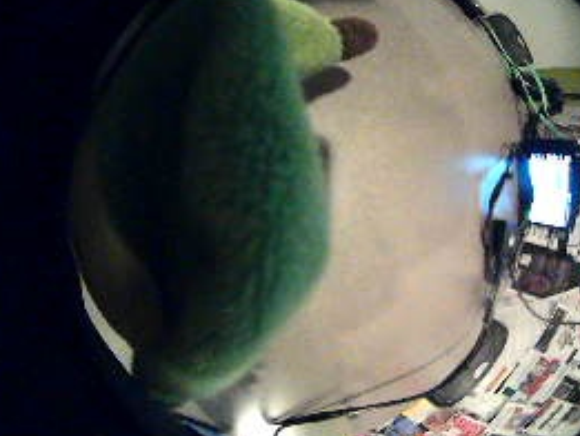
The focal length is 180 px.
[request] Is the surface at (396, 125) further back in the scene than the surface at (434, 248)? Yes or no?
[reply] no
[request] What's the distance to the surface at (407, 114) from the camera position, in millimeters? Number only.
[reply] 72
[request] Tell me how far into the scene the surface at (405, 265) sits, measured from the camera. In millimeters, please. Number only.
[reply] 92
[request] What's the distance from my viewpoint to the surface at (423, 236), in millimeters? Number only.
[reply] 90
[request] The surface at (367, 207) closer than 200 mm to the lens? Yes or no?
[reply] yes
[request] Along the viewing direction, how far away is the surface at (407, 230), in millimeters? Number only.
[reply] 87
